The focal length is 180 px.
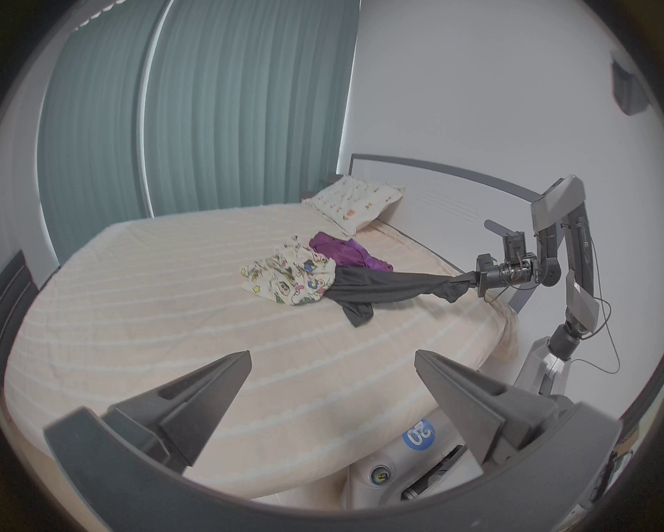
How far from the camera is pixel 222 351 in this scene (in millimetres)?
328

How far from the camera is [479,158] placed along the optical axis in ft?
1.807

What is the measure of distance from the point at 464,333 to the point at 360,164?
1.305m

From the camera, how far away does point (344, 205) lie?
3.582 feet

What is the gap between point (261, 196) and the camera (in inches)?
60.53

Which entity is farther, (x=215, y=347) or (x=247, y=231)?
(x=247, y=231)

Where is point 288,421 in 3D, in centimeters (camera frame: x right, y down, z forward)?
(-7.2, 26.2, 24.0)

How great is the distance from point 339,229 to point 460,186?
2.138ft

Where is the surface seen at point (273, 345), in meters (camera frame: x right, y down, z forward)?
(-0.129, 0.175, 0.366)

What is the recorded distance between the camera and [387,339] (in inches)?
16.40

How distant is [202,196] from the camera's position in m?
1.302

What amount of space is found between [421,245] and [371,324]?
649 mm

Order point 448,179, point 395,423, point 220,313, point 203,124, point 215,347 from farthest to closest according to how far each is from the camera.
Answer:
point 203,124, point 448,179, point 220,313, point 215,347, point 395,423

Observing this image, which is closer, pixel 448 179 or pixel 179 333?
pixel 179 333

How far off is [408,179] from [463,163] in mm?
329

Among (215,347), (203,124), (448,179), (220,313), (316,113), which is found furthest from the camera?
(316,113)

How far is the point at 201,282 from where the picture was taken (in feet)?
1.617

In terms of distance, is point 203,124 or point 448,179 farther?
point 203,124

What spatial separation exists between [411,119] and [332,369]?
125.4 centimetres

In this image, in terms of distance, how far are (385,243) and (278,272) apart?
1.982 ft

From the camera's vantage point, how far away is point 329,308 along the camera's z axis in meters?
0.486

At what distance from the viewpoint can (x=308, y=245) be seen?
2.203 ft

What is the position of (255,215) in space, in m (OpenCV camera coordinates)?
(-0.488, -0.324, 1.080)
